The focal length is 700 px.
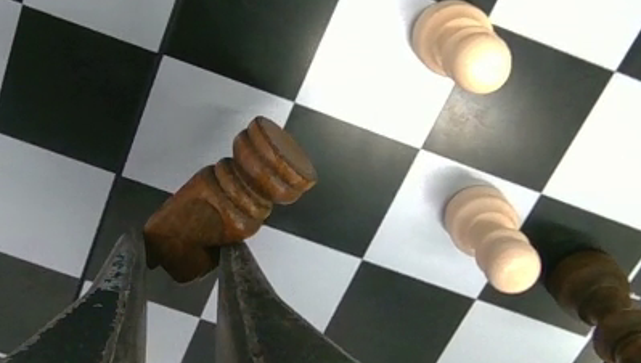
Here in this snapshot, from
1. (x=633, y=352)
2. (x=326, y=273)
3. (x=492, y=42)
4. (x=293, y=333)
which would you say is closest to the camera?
(x=293, y=333)

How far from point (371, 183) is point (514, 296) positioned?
0.162 feet

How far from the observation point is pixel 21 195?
0.161m

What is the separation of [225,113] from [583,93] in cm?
8.0

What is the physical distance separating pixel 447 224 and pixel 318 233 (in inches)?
1.20

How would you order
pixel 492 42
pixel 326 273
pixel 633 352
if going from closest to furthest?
pixel 492 42 < pixel 633 352 < pixel 326 273

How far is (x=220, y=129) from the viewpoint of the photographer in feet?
0.528

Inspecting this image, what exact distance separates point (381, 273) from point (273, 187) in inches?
2.37

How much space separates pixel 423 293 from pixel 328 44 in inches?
2.73

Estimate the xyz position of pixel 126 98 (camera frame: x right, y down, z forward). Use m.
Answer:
(-0.045, -0.019, 0.155)

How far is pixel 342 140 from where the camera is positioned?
165 mm

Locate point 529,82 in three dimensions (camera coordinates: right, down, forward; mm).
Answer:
(45, -22, 165)

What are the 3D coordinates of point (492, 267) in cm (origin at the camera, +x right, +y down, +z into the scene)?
(3.5, 1.8, 15.4)

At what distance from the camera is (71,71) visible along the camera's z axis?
0.495ft

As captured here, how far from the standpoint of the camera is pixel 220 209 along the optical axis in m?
0.132

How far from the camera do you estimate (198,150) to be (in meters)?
0.162

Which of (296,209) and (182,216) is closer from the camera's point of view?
(182,216)

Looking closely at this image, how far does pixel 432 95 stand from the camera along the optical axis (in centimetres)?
16.3

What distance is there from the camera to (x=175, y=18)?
14.9cm

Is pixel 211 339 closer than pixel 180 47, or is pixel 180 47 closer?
pixel 180 47

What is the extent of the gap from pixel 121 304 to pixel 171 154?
0.225ft

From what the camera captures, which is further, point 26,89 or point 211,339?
point 211,339

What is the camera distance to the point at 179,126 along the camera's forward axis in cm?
15.9
